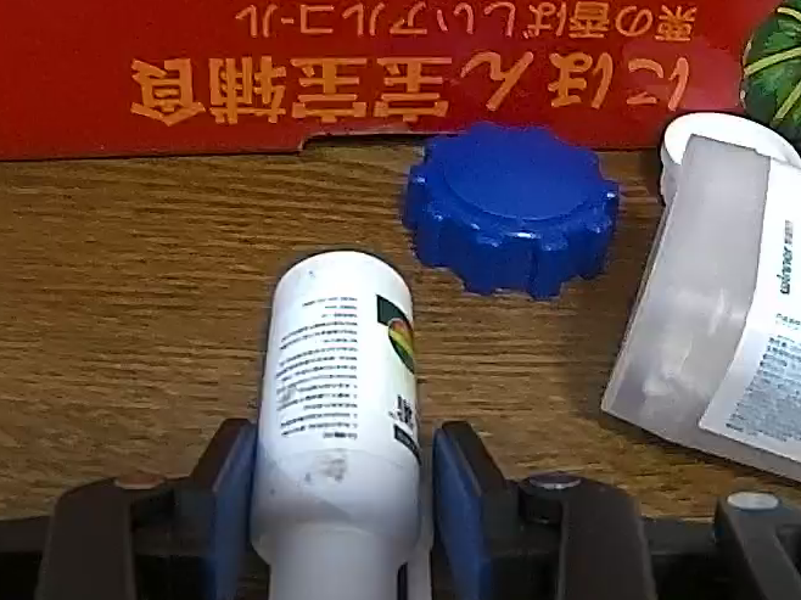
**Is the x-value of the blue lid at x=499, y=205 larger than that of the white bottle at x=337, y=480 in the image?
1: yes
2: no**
1

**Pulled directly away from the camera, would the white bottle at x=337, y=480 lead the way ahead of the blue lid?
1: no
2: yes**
1

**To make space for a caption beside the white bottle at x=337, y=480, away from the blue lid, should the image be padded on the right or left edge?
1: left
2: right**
1

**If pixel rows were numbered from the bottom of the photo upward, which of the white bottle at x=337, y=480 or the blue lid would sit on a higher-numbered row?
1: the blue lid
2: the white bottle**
1

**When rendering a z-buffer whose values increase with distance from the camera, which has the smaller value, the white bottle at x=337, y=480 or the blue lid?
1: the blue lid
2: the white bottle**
2

